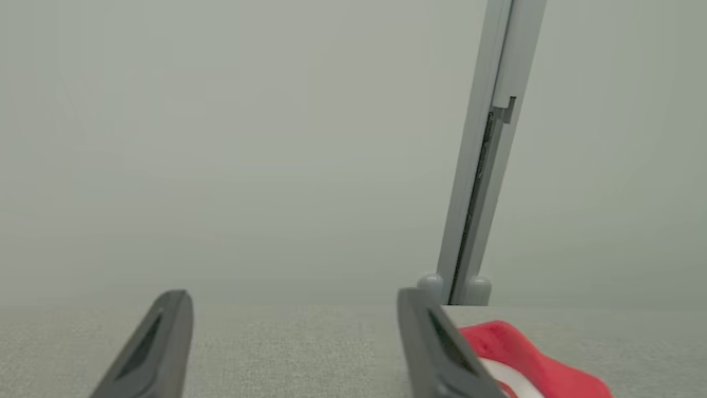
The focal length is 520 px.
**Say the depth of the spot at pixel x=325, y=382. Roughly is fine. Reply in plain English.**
From where the picture was taken, the spot at pixel x=325, y=382 is about 13 in away.

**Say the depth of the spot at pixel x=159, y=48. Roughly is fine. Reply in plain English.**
From where the picture was taken, the spot at pixel x=159, y=48 is about 25 in away.

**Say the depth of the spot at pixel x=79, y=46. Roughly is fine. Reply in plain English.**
From where the picture was taken, the spot at pixel x=79, y=46 is about 25 in away.

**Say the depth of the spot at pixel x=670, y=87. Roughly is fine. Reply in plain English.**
From where the picture was taken, the spot at pixel x=670, y=87 is about 29 in away.

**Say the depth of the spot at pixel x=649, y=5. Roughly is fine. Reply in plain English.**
From where the picture was taken, the spot at pixel x=649, y=5 is about 28 in away.

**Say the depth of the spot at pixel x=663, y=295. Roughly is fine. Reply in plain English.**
From where the picture was taken, the spot at pixel x=663, y=295 is about 34 in away.

